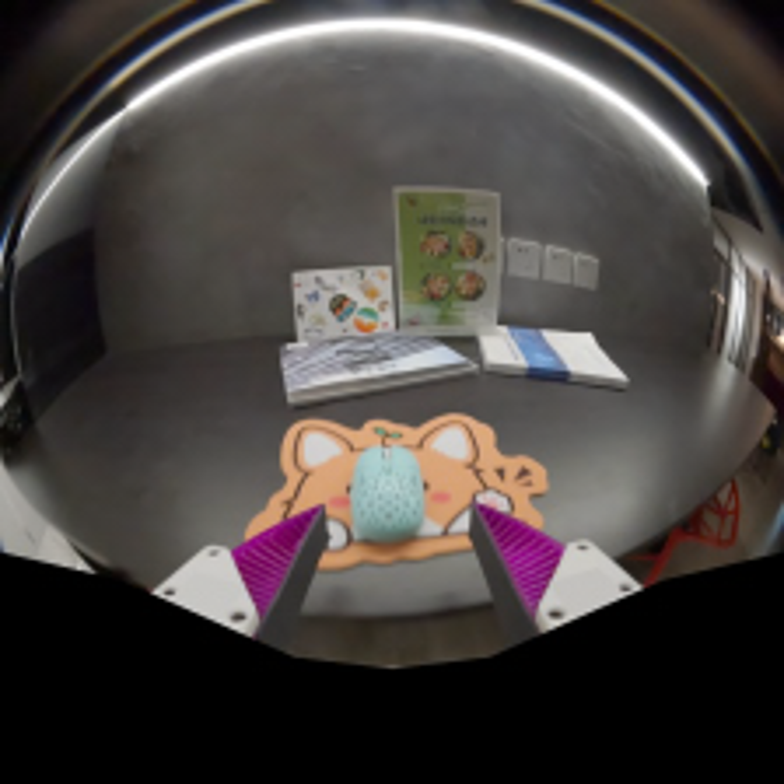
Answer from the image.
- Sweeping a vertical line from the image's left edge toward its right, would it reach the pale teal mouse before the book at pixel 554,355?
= yes
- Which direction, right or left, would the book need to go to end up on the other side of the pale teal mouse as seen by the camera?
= left
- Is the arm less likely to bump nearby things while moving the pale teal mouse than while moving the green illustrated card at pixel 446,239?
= yes
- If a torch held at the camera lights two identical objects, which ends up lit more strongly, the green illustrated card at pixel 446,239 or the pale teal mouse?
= the pale teal mouse
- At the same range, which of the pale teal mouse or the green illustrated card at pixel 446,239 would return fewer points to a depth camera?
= the pale teal mouse
